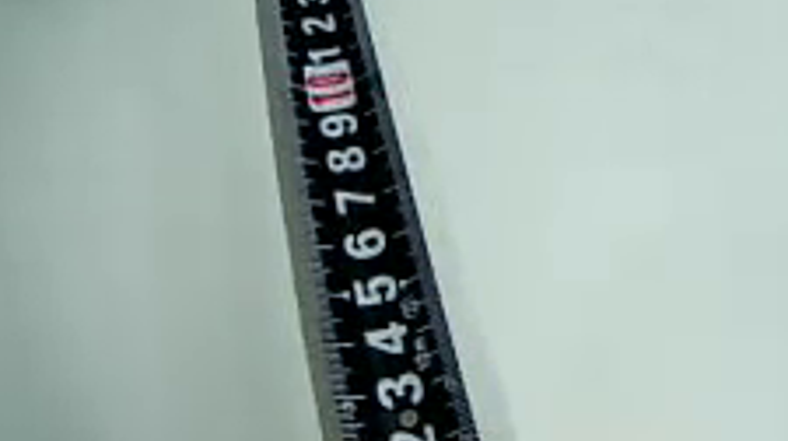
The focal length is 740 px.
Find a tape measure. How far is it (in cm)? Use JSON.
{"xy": [390, 383], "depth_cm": 12.7}
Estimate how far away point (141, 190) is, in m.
0.167
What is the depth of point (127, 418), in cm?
13.6
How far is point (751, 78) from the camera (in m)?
0.173
